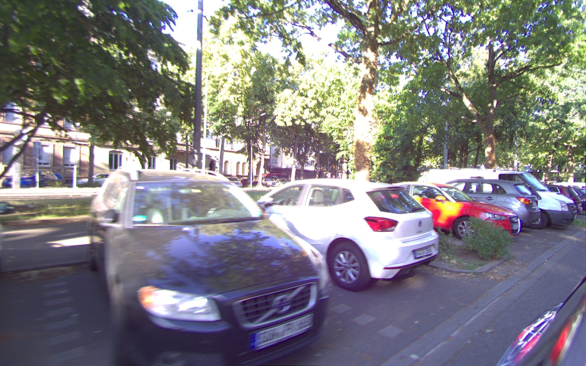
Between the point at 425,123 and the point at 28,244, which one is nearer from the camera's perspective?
the point at 28,244

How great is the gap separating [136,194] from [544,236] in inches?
403

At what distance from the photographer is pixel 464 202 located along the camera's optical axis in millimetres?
7741

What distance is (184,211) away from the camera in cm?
312

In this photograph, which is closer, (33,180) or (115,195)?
(115,195)

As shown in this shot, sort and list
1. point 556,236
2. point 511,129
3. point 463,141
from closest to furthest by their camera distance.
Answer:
point 556,236, point 511,129, point 463,141

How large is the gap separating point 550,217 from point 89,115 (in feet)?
53.1

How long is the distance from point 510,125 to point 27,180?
1350 inches

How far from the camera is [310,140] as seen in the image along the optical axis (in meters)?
44.1

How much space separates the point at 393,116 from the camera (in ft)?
95.6

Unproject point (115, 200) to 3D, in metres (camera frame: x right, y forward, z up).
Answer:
(-2.59, 4.52, -0.30)

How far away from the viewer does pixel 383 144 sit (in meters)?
27.5

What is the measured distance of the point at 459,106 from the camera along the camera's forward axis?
57.4 ft

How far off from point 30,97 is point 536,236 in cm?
1444

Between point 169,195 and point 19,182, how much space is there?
20534 millimetres

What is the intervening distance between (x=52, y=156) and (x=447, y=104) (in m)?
34.9

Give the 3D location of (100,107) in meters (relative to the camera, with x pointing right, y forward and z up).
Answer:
(-6.05, 9.74, 2.23)

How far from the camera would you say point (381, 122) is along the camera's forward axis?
100ft

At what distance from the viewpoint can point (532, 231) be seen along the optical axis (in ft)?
30.1

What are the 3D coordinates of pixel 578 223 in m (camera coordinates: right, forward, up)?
(10.74, 11.25, -1.56)

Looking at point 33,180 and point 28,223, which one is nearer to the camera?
point 28,223

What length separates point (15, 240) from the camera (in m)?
5.61

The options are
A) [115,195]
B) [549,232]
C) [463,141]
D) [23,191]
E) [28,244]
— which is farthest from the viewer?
[463,141]
